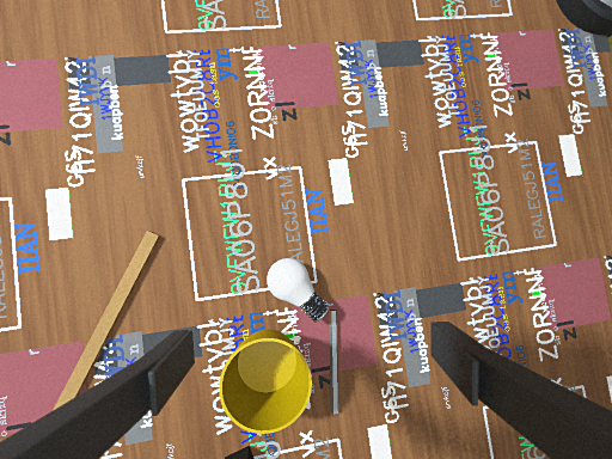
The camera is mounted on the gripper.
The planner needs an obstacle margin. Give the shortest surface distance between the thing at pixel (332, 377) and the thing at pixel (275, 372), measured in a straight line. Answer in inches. 1 in
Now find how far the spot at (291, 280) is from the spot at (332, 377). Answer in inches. 3 in
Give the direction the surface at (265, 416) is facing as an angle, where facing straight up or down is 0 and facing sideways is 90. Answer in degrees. 84°
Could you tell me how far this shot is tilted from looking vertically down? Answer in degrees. 8°
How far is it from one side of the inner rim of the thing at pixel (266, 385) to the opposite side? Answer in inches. 2 in
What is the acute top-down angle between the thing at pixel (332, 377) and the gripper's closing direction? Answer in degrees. 89°
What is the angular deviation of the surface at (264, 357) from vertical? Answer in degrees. 90°
